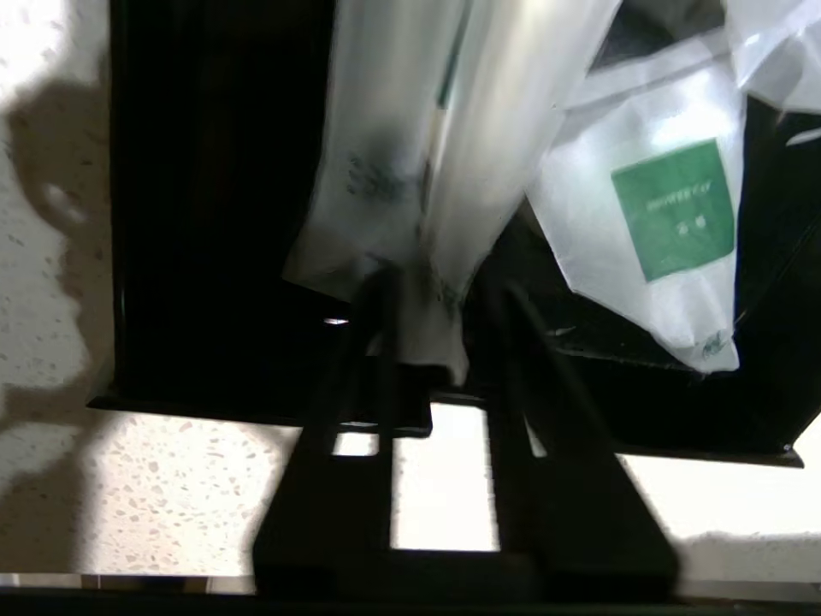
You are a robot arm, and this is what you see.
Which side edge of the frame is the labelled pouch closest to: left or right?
Right.
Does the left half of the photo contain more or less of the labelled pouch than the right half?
Less.
